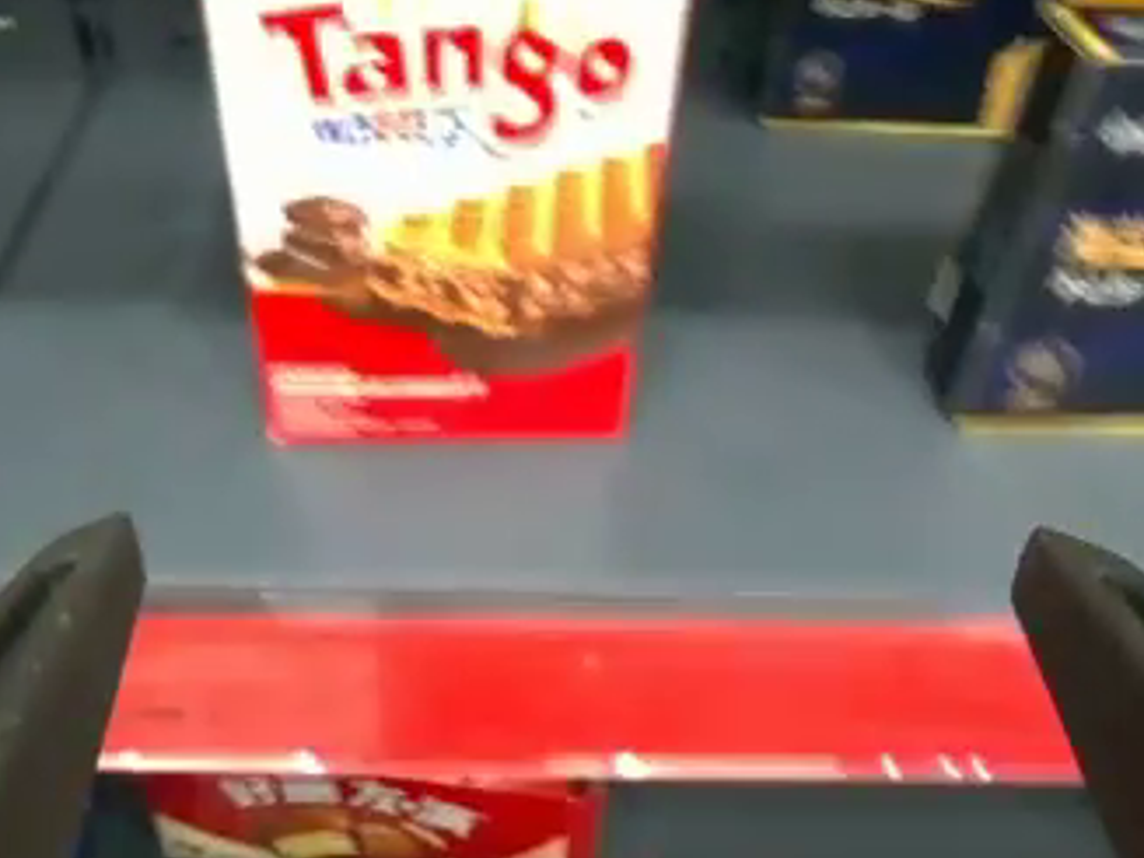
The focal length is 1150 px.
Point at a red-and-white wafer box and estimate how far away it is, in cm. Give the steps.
Position in the image: (439, 190)
Edges: (232, 203), (662, 203)
Apparent size = 662 - 232 = 430 px
Real size ≈ 10.1 cm
Distance = focal length · real size / apparent size = 1150 · 10.1 / 430 = 27.0 cm
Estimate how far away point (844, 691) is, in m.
0.29
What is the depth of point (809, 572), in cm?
29.3
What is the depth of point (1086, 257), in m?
0.29
